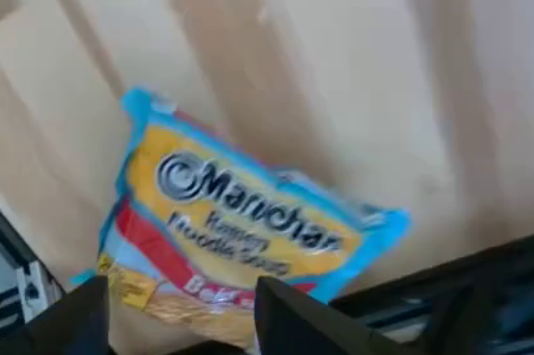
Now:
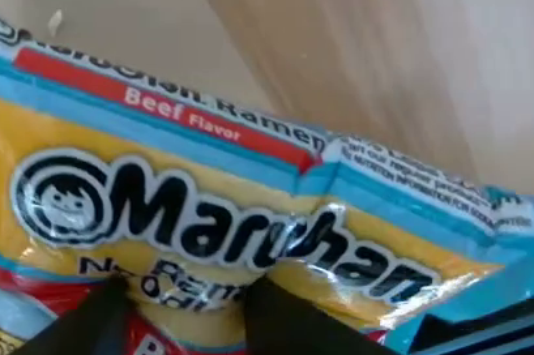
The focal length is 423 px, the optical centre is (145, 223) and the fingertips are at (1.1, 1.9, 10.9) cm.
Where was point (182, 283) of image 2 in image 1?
[218, 228]
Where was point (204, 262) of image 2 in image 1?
[231, 213]
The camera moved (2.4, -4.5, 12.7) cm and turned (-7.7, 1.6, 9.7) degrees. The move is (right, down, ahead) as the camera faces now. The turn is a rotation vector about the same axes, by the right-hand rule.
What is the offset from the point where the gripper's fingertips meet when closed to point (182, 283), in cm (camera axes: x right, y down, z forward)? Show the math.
In image 1: (218, 228)
Lens distortion: small
Corrected for the turn = (218, 228) rotated by (7.7, -1.6, -9.7) degrees = (202, 160)
Shift in y = 160 − 283 = -123 px
Pixels from centre = 160 − 223 = -63 px
Depth = (focal length × move down − pixels from centre × move ahead) ÷ shift = (423 × (-4.5) − (-63) × 12.7) ÷ (-123) = (-1903.5 − (-800.1)) ÷ (-123) = -1103.4 ÷ (-123) = 9.0 cm
Right of the camera = (x − centre x) × depth ÷ focal length = (182 − 145) × 9.0 ÷ 423 = 0.8 cm
Down from the camera = (y − centre y) × depth ÷ focal length = (283 − 223) × 9.0 ÷ 423 = 1.3 cm
Offset = (right, down, depth) − fingertips = (0.8, 1.3, 9.0) − (1.1, 1.9, 10.9) = (-0.3, -0.6, -1.9) cm
Between the fingers? maybe
